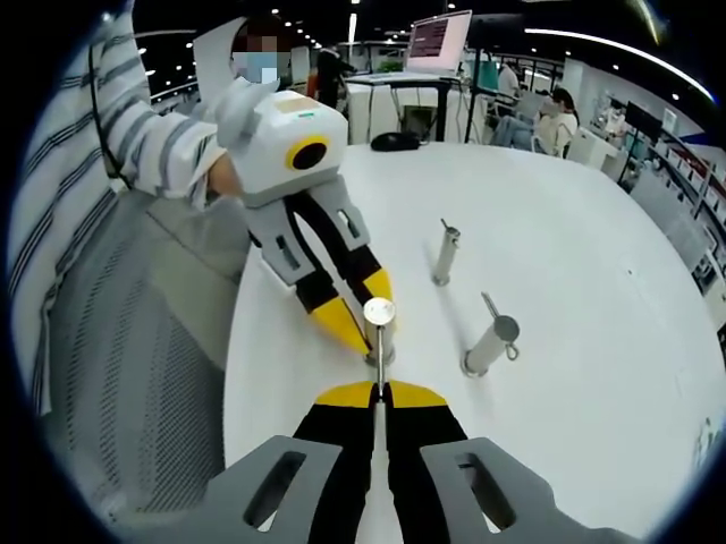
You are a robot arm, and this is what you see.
Q: What's the camera's distance to the spot at (371, 149)?
A) 196.4cm
B) 24.5cm
C) 49.1cm
D) 98.2cm
A: C) 49.1cm
Q: Which is closer: the spot at (472, 418), the spot at (542, 200)?
A) the spot at (542, 200)
B) the spot at (472, 418)
A: B) the spot at (472, 418)
Q: camera to the spot at (454, 132) distance pls
A) 79.2cm
B) 363.7cm
C) 169.7cm
D) 36.9cm
A: C) 169.7cm
Q: If I drew a straight line from the spot at (454, 132) to the spot at (472, 418), how long would it be?
A) 817.3cm
B) 213.3cm
C) 333.8cm
D) 522.3cm
A: B) 213.3cm
Q: what depth is the spot at (498, 405) at
A) 15.6cm
B) 9.3cm
A: A) 15.6cm
